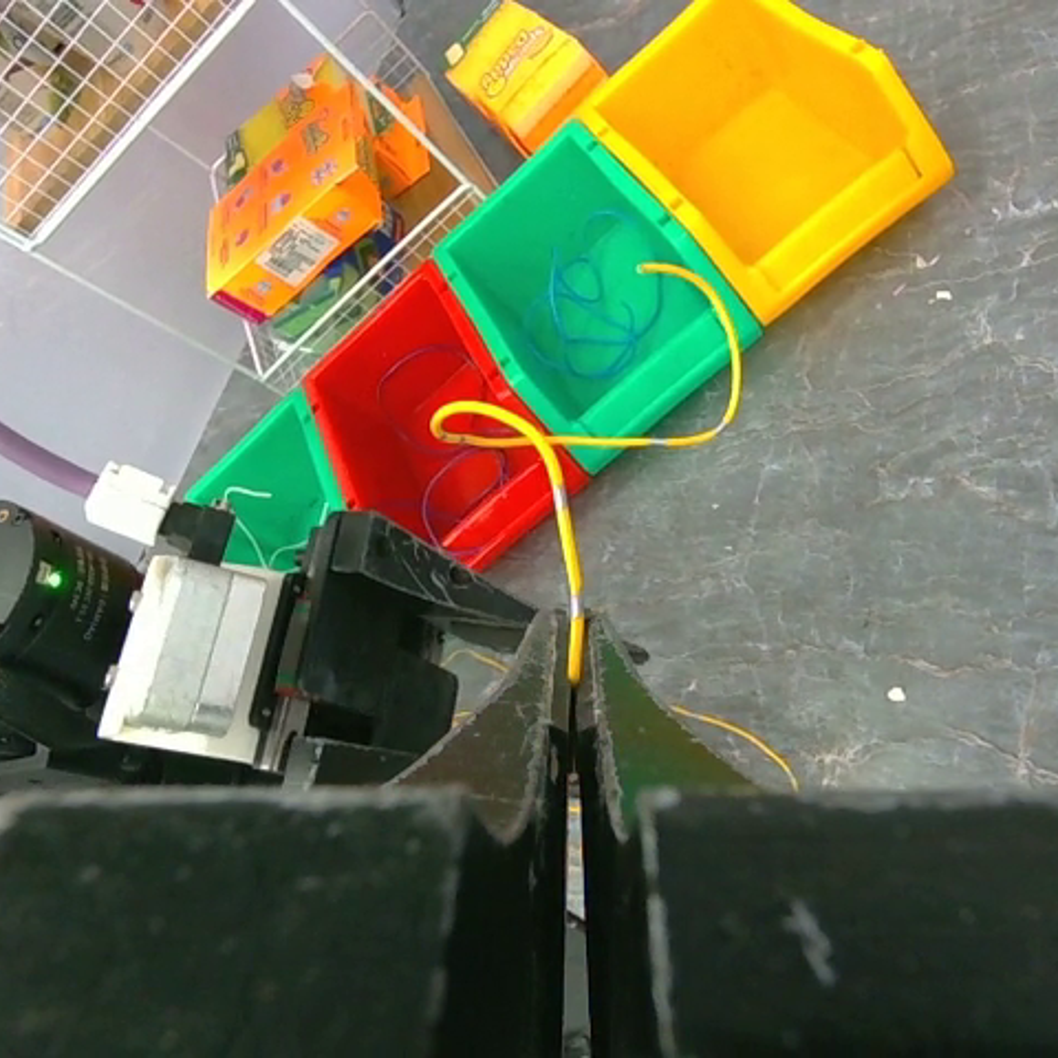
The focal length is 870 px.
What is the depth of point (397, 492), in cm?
53.9
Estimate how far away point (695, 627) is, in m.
0.44
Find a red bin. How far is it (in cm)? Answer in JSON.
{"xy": [415, 358], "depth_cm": 57.6}
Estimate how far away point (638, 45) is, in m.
0.63
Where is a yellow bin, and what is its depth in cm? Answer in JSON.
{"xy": [768, 122], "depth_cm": 52.9}
